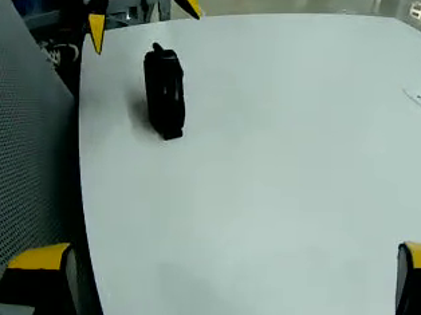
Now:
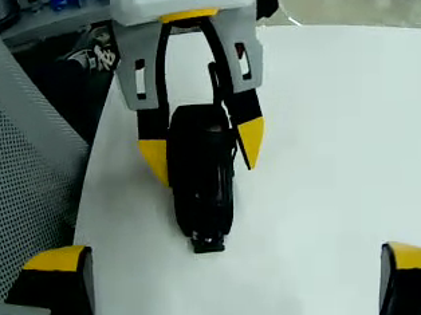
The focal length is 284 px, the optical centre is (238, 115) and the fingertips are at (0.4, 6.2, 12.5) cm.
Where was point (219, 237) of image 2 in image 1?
[178, 127]
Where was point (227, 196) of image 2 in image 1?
[181, 99]
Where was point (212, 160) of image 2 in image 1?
[172, 71]
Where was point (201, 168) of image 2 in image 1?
[166, 74]
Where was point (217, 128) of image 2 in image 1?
[173, 57]
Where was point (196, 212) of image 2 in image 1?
[163, 108]
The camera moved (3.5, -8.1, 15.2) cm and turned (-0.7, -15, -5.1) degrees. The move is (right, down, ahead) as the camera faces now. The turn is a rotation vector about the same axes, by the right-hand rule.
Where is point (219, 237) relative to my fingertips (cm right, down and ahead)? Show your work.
Match in image 1: (178, 127)
Lens distortion: too large to triangulate
Depth ≈ 19.7 cm
Right of the camera ≈ -1.4 cm
Down from the camera ≈ 9.1 cm
From the fingertips = (right, down, depth) - fingertips = (-1.4, 9.1, 19.7) - (0.4, 6.2, 12.5) = (-1.8, 2.9, 7.2) cm
Is that point where the fingertips would close? no
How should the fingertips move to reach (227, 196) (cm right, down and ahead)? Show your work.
Match in image 1: (181, 99)
Lens distortion: small
With the camera's turn undone = (181, 99) rotated by (0.7, 15, 5.1) degrees = (258, 94)
Parallax in y = 94 - 196 = -102 px
Pixels from centre = 94 - 115 = -21 px
Depth = (focal length × move down - pixels from centre × move ahead) / parallax = (284 × (-8.1) - (-21) × 15.2) / (-102) = (-2300.4 - (-319.2)) / (-102) = -1981.2 / (-102) = 19.4 cm
Right of the camera ≈ -0.8 cm
Down from the camera ≈ 5.7 cm
From the fingertips = (right, down, depth) - fingertips = (-0.8, 5.7, 19.4) - (0.4, 6.2, 12.5) = (-1.2, -0.5, 6.9) cm
Is that point where the fingertips would close? no
